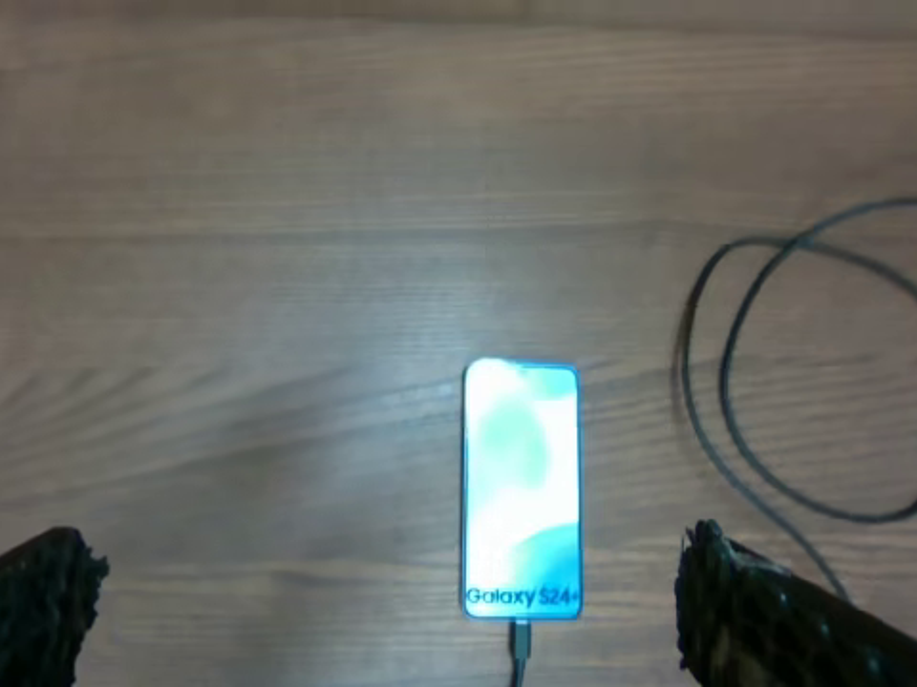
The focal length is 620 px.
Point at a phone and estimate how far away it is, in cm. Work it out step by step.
Location: (522, 504)
Opposite edges: (521, 361), (521, 619)
Size in pixels = 619 − 361 = 258 px
True size ≈ 15.9 cm
Depth = focal length × true size / size in pixels = 620 × 15.9 / 258 = 38.2 cm
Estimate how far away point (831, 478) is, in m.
0.42
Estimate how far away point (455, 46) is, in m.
0.45
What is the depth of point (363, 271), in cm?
41.5
